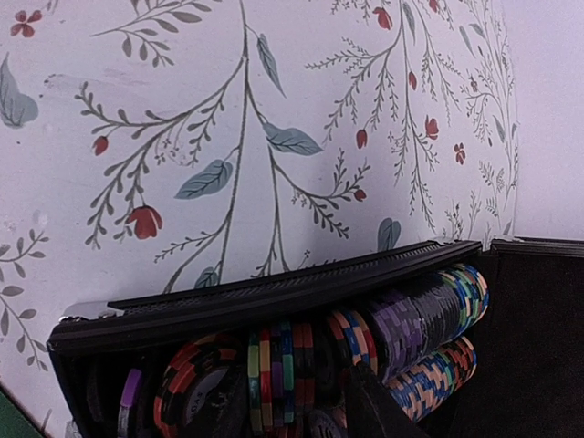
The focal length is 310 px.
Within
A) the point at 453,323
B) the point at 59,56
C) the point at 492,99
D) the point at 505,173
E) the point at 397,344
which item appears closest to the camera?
the point at 59,56

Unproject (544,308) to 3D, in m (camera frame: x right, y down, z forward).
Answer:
(0.151, 0.055, 0.139)

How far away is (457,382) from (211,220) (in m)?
0.156

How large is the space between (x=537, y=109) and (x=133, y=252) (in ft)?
1.237

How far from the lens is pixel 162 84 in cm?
9.7

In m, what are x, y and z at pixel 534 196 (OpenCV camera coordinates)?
(0.250, -0.021, 0.256)

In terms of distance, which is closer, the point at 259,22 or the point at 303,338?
the point at 303,338

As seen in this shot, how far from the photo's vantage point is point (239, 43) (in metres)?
0.110

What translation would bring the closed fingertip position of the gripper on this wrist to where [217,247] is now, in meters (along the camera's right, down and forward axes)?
(-0.030, -0.041, 0.019)

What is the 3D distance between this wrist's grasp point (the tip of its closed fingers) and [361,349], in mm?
24

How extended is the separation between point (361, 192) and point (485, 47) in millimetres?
228

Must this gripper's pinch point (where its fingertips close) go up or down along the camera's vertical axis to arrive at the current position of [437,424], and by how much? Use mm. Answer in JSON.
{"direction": "down", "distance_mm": 98}

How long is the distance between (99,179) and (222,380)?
0.074 m

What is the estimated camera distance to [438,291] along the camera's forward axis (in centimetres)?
13.3

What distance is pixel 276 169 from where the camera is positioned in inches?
4.86

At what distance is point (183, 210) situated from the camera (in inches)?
4.14

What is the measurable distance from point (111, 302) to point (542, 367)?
23.6 cm

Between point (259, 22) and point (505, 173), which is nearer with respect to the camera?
point (259, 22)

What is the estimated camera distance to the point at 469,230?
0.213 m

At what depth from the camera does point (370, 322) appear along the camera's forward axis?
10.8 centimetres

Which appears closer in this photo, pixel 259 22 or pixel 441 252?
pixel 259 22

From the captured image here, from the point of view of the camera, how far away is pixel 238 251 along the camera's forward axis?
0.384 feet

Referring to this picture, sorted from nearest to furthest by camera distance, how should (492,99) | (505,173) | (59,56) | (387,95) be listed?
(59,56)
(387,95)
(492,99)
(505,173)

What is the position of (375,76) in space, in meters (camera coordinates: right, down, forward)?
(0.043, -0.074, 0.149)

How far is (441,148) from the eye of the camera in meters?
0.185

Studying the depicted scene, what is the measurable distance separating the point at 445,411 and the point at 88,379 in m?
0.218

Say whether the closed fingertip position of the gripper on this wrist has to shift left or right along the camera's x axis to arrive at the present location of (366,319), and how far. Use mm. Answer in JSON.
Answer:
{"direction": "right", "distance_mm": 25}
